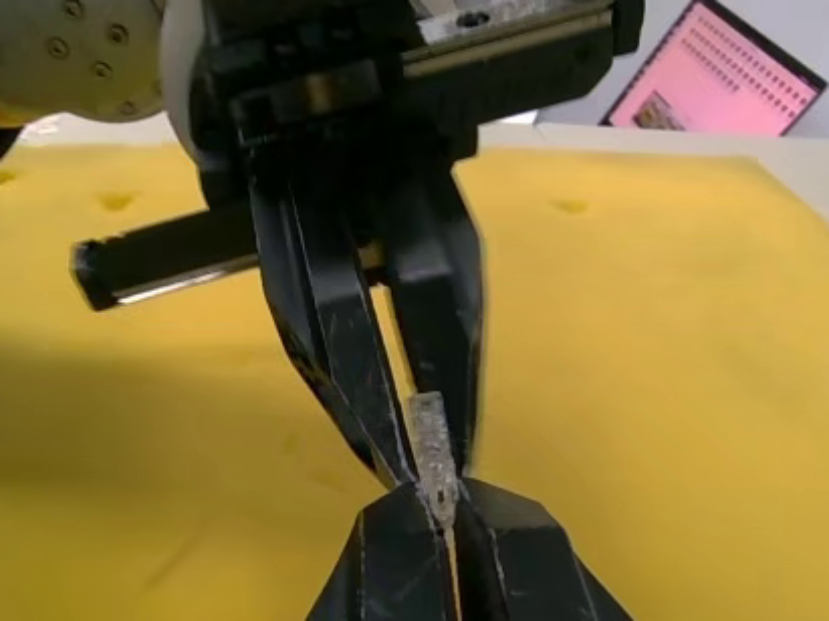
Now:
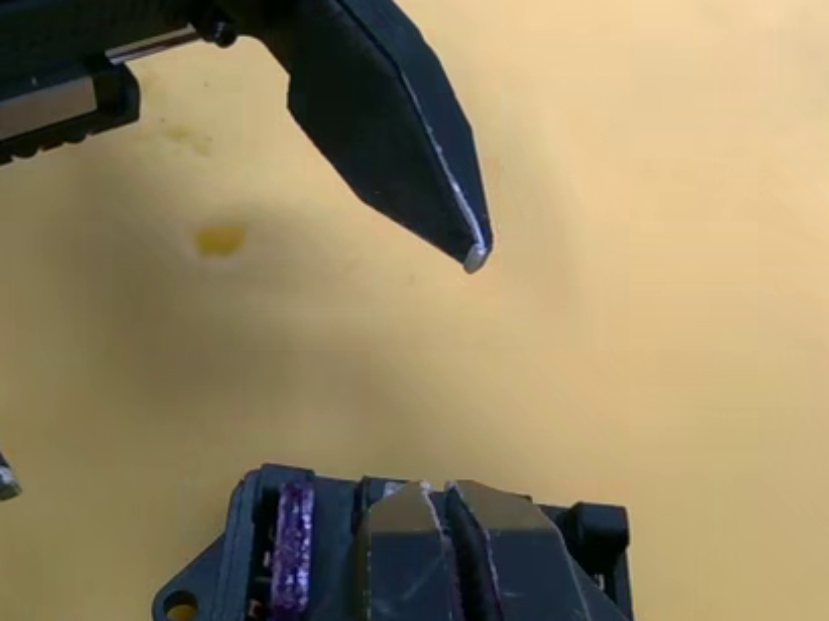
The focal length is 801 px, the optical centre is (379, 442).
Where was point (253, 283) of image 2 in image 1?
hidden
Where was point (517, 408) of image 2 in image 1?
out of view
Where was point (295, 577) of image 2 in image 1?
out of view
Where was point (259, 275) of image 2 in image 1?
hidden
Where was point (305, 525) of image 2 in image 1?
out of view
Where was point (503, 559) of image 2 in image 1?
on the gripper
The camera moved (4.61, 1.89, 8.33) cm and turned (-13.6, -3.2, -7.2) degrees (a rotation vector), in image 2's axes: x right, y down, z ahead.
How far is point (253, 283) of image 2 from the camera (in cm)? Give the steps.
Same point in image 1: hidden, so can't triangulate
Depth ≈ 17.1 cm
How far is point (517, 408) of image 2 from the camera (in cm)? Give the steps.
Same point in image 1: out of view, so can't triangulate
Depth ≈ 16.6 cm
